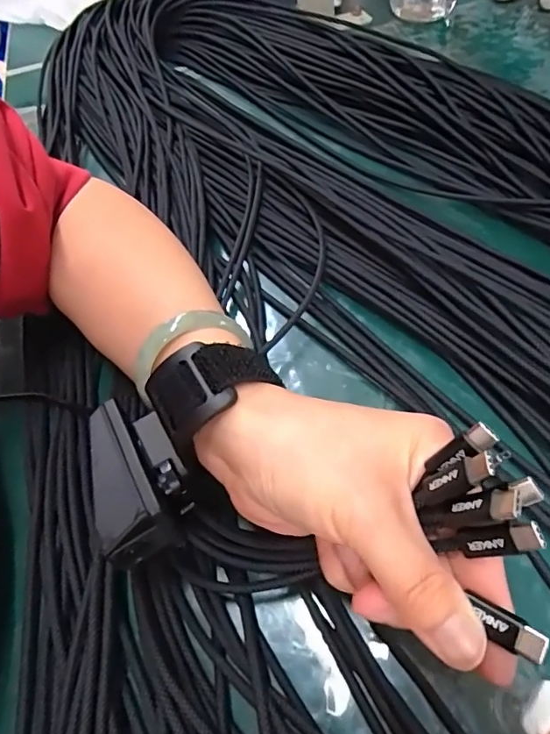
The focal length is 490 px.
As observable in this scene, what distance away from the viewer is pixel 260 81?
1.467 ft

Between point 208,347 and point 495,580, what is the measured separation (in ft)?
0.423

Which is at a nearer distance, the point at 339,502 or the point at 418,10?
the point at 339,502

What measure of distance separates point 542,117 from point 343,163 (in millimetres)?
145

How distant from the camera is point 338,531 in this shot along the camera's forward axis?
15.7 cm

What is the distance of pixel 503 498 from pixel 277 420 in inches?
3.09

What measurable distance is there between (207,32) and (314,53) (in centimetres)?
13.4

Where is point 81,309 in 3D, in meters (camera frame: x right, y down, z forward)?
(-0.102, -0.031, 0.268)

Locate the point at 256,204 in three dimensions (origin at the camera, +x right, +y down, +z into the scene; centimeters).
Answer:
(-1.2, -11.6, 34.7)

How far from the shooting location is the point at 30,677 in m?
0.215

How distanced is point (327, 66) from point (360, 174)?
0.127 m

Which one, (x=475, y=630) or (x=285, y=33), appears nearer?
(x=475, y=630)

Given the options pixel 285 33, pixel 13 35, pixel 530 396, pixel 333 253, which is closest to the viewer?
pixel 530 396

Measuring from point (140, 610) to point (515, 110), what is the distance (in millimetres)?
389

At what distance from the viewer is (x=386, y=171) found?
368 millimetres

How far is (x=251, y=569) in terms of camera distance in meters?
0.209

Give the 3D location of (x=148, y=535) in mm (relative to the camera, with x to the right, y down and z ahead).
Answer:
(-48, 64, 194)

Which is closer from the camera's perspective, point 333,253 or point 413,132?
point 333,253

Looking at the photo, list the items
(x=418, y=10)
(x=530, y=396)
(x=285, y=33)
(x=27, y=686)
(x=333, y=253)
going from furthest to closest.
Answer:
(x=418, y=10) > (x=285, y=33) > (x=333, y=253) > (x=530, y=396) > (x=27, y=686)

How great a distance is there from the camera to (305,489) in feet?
0.526

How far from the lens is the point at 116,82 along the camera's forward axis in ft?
1.418

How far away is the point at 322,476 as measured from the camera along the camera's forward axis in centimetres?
15.8

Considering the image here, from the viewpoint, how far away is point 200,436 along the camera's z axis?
198mm
